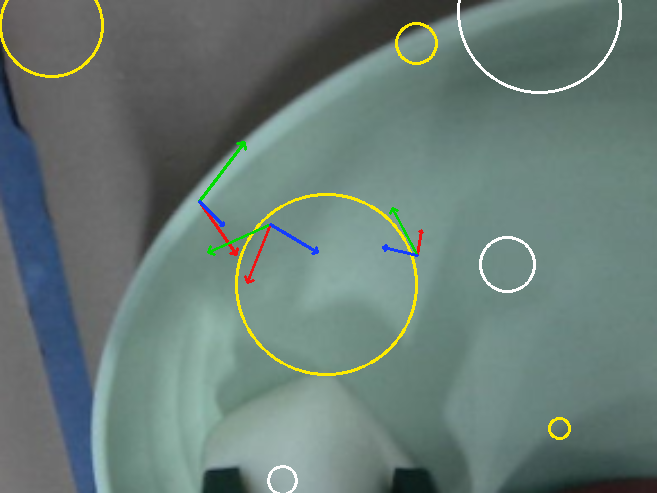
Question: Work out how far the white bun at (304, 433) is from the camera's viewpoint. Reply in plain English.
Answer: That's 15.3 centimetres.

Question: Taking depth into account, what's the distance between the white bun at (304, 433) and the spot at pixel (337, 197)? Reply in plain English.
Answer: Roughly 4.7 centimetres in a straight line.

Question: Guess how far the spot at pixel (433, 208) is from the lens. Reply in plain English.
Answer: It's roughly 14.8 centimetres from the lens.

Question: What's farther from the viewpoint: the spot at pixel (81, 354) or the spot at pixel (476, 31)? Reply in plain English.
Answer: The spot at pixel (81, 354).

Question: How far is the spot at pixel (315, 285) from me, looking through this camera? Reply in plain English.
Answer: It's about 15.6 centimetres away.

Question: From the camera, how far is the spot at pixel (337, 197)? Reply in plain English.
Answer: Estimated at 14.4 centimetres.

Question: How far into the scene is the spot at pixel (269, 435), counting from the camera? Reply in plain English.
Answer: I'd estimate 15.5 centimetres.

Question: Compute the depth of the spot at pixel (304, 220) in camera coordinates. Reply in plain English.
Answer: Approximately 14.6 centimetres.

